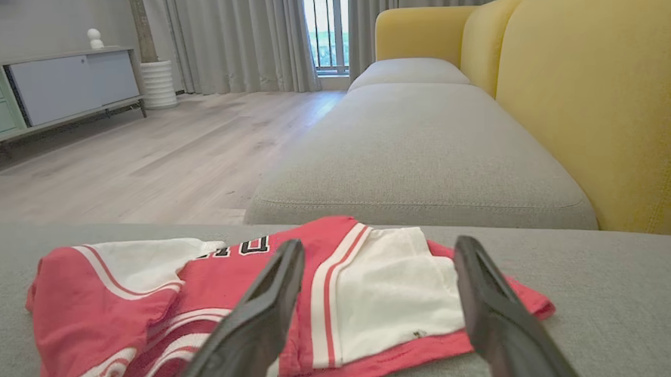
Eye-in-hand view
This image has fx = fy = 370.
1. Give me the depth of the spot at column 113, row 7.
Around 123.1 in.
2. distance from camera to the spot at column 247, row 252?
I'd say 12.5 in.
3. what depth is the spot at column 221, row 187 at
About 61.4 in.
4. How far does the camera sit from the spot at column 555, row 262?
The camera is 12.4 in from the spot at column 555, row 262.
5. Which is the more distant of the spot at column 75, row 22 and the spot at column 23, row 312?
The spot at column 75, row 22 is more distant.
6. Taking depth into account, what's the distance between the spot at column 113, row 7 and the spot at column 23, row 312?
About 138.4 in apart.
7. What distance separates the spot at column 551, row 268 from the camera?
Around 12.0 in.
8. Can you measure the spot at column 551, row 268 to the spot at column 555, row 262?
That's roughly 0.6 in.
